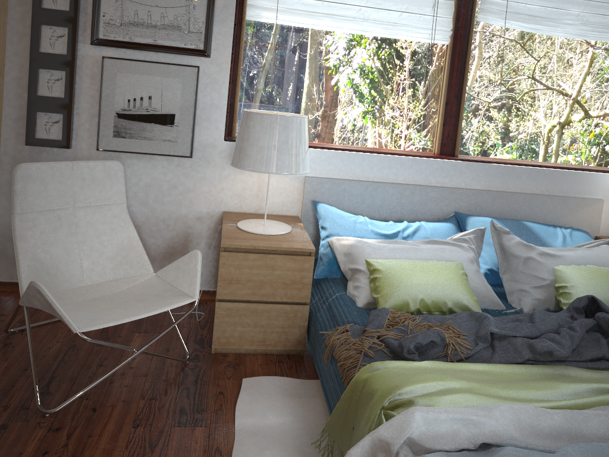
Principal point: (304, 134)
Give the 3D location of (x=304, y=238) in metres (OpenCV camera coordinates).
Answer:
(0.00, 0.50, 2.52)

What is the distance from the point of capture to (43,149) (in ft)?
9.07

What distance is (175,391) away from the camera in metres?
2.04

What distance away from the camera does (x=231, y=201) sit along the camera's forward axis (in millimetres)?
2927

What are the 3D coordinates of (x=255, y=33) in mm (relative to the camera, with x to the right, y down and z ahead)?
(-284, -585, 3000)

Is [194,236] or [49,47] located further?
[194,236]

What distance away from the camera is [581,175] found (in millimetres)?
3209

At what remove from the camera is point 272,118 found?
96.0 inches

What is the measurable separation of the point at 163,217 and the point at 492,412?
1.99 m

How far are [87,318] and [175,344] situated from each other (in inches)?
24.1

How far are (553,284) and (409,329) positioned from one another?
3.07 feet

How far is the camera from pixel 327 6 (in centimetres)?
299

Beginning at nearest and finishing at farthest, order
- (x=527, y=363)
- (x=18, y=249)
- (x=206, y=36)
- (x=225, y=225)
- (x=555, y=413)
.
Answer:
(x=555, y=413)
(x=527, y=363)
(x=18, y=249)
(x=225, y=225)
(x=206, y=36)

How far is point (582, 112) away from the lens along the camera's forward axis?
3.33m

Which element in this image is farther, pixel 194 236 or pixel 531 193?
pixel 531 193

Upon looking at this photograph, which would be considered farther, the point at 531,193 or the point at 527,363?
the point at 531,193

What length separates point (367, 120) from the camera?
124 inches

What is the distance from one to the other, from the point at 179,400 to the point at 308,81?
1.79 metres

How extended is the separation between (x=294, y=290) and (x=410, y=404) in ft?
3.23

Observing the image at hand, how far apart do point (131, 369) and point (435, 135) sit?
6.86ft

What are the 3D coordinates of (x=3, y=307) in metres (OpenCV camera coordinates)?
(-1.51, 0.87, 2.60)

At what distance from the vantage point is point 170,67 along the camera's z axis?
278 centimetres

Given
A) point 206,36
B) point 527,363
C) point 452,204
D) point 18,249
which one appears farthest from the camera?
point 452,204
